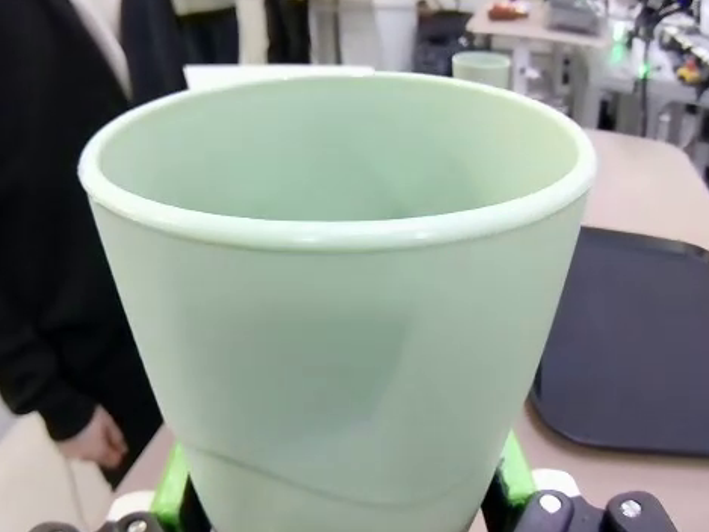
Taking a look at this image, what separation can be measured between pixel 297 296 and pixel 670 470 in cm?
44.0

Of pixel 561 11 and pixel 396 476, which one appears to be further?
pixel 561 11

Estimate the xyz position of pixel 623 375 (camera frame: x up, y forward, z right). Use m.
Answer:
(-0.101, 0.461, 0.250)

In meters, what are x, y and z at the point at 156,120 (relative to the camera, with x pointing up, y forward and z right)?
(0.027, 0.093, -0.036)

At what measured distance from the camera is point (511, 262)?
0.065 meters

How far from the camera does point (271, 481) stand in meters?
0.080

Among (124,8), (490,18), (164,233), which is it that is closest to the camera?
(164,233)

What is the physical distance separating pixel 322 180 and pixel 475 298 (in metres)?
0.066

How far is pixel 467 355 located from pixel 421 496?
0.031 metres

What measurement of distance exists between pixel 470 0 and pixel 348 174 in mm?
3328

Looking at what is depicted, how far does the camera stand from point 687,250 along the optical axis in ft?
2.028

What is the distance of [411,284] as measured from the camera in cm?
6.1

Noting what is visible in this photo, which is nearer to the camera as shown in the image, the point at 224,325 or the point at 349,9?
the point at 224,325

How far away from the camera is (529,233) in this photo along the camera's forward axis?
64mm

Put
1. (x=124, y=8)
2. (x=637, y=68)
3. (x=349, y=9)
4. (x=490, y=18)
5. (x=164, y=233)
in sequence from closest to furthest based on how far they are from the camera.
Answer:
(x=164, y=233) < (x=124, y=8) < (x=637, y=68) < (x=490, y=18) < (x=349, y=9)

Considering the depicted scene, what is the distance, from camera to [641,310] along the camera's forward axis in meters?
0.534

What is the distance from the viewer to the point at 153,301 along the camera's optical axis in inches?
2.65

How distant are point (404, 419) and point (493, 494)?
0.184 ft

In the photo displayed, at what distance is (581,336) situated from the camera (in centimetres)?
50.7

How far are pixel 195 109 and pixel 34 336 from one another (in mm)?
553

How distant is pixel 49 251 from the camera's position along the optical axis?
1.727 feet

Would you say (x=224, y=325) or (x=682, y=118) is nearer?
(x=224, y=325)

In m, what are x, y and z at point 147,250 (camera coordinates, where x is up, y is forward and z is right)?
(0.002, 0.062, -0.025)
